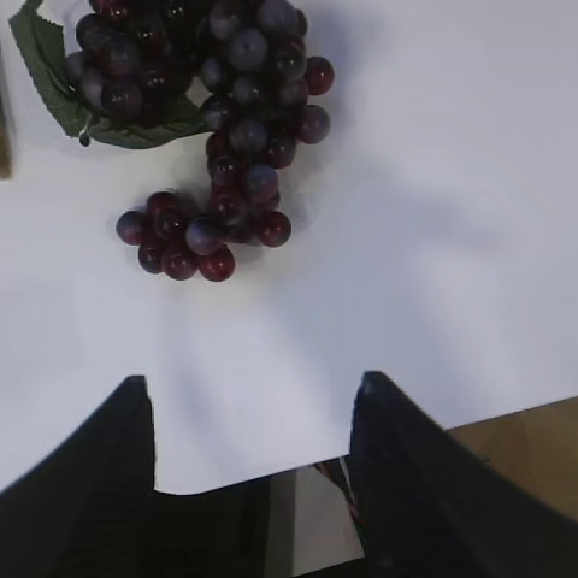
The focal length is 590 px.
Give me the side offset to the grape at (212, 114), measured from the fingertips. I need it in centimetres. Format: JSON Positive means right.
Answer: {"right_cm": -1.4}
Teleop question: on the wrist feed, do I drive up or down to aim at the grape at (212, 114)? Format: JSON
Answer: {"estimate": "up"}
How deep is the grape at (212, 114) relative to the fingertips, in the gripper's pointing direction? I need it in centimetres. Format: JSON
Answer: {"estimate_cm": 19.5}
